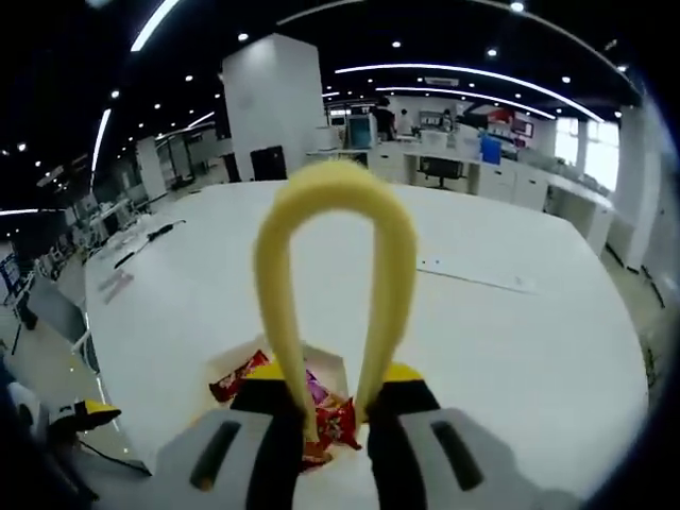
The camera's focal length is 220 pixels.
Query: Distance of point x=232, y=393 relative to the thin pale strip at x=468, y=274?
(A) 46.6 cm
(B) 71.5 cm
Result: (A) 46.6 cm
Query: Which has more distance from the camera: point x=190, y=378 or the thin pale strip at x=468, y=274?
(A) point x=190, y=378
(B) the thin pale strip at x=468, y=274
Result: (B) the thin pale strip at x=468, y=274
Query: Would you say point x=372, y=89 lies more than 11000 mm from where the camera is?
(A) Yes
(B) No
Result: (B) No
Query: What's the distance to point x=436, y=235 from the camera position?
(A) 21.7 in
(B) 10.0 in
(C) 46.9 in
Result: (A) 21.7 in
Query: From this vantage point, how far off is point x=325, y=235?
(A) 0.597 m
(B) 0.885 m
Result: (A) 0.597 m
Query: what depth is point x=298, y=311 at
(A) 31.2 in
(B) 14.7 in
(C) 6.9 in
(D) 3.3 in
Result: (B) 14.7 in
